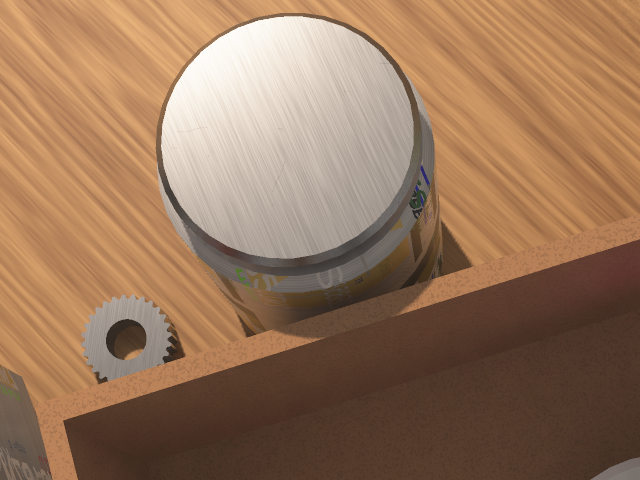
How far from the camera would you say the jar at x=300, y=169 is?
42.9 centimeters

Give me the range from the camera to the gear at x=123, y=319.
55.7 centimeters

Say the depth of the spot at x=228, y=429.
53.5 centimeters

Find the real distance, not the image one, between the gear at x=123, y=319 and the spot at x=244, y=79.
15.0 centimeters

